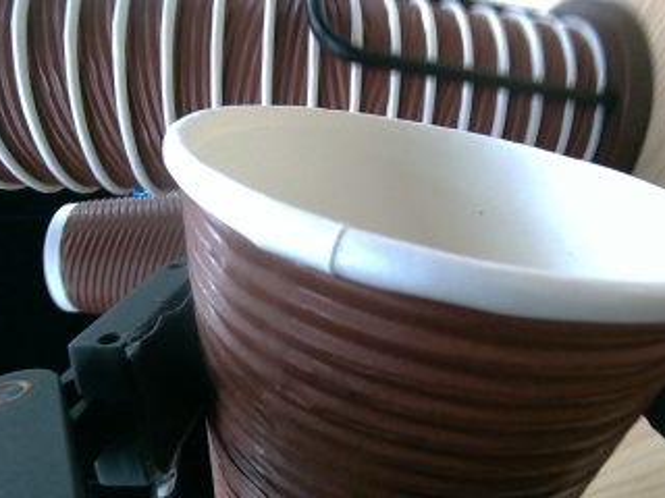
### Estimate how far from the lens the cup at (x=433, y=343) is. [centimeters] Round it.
About 4 cm.

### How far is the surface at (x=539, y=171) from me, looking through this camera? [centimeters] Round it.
That's 10 cm.

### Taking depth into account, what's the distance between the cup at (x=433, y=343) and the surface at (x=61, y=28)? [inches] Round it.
Roughly 6 in in a straight line.

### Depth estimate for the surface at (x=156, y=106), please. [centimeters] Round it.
I'd say 15 cm.

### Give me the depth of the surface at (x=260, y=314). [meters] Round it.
0.05 m, roughly.

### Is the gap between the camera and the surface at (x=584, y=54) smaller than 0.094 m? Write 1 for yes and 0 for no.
0

